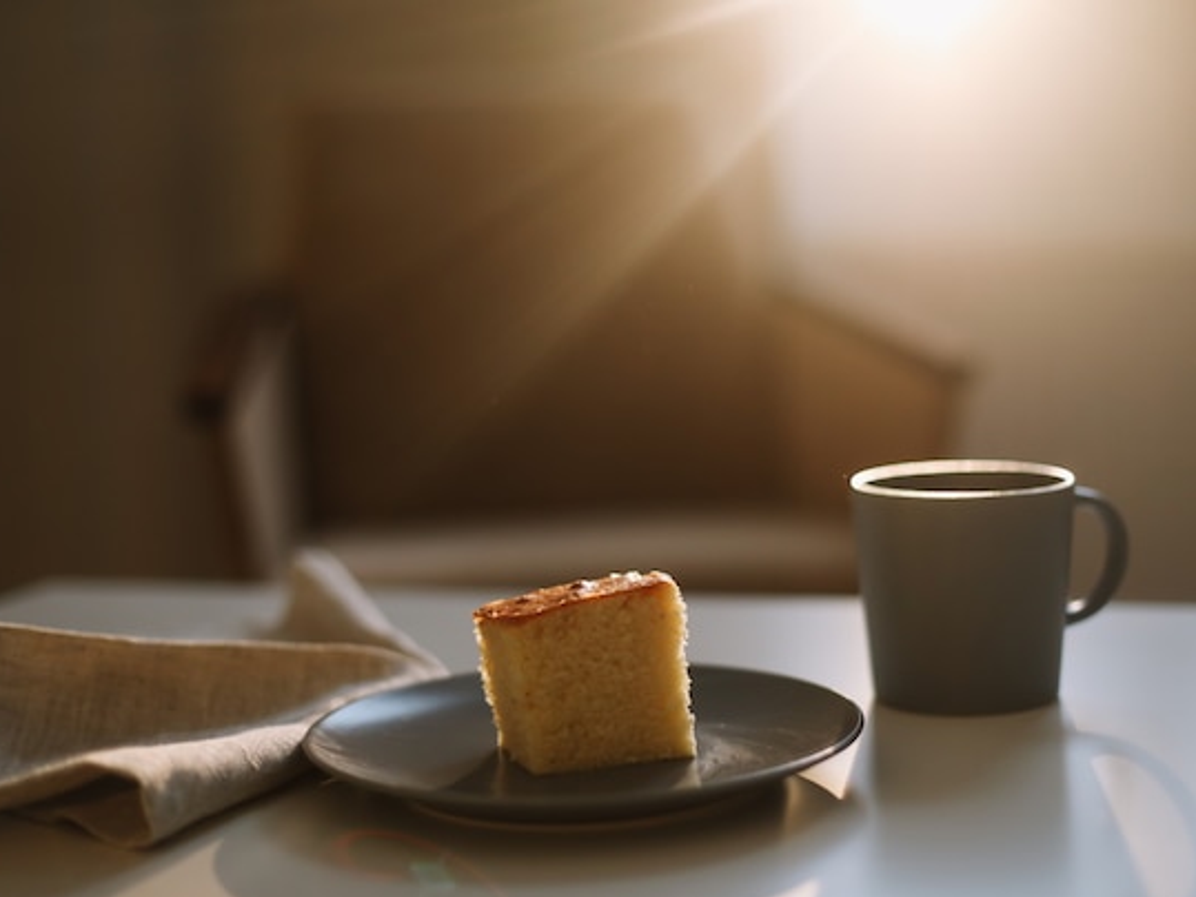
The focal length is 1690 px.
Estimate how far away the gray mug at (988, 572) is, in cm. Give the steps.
Endpoints: (856, 557), (1128, 557)
Actual span ≈ 11.8 cm
Span in pixels = 1128 − 856 = 272 px
Distance = focal length × actual span ÷ span in pixels = 1690 × 11.8 ÷ 272 = 73.3 cm
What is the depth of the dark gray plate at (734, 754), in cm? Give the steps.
Endpoints: (303, 751), (862, 733)
Actual span ≈ 20.8 cm
Span in pixels = √((862 − 303)² + (751 − 733)²) = 559 px
Distance = focal length × actual span ÷ span in pixels = 1690 × 20.8 ÷ 559 = 62.9 cm
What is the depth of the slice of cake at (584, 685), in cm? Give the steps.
Endpoints: (483, 685), (688, 660)
Actual span ≈ 7.6 cm
Span in pixels = √((688 − 483)² + (685 − 660)²) = 207 px
Distance = focal length × actual span ÷ span in pixels = 1690 × 7.6 ÷ 207 = 62.0 cm
